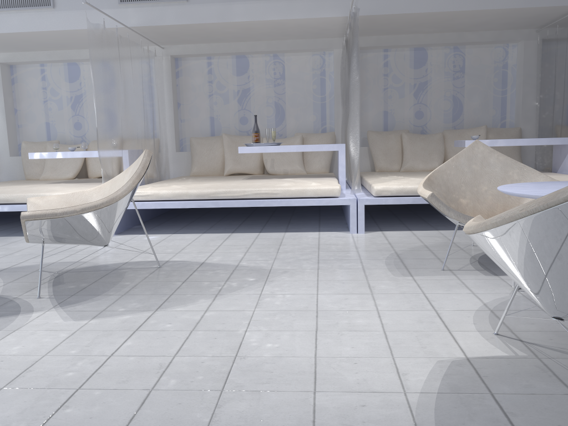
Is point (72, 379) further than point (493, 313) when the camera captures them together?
No

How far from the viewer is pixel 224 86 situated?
6242 mm

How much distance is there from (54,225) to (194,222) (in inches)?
97.9

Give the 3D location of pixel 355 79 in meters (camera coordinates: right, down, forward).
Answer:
(0.59, -1.10, 4.06)

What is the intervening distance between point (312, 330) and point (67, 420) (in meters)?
0.97

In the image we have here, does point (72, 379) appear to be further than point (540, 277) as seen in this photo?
Yes

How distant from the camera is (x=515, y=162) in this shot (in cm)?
327

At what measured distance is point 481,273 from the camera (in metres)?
2.82

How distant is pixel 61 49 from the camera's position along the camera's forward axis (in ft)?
20.0

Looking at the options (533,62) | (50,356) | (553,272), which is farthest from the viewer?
(533,62)

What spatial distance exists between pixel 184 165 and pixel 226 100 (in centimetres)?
99

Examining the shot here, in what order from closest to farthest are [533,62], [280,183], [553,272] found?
[553,272] → [280,183] → [533,62]

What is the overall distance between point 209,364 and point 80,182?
4.40 meters

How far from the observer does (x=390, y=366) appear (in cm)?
169

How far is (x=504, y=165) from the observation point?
3.29 meters

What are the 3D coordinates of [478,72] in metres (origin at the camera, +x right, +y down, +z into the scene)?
(2.37, -1.70, 5.99)

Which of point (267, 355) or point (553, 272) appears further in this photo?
point (267, 355)

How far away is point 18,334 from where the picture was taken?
82.1 inches

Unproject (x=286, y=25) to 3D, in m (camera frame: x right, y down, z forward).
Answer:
(0.03, -1.98, 5.20)

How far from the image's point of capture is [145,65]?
17.9ft

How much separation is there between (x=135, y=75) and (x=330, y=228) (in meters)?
2.61

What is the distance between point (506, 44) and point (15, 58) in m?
6.06

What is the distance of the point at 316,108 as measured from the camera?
20.3ft
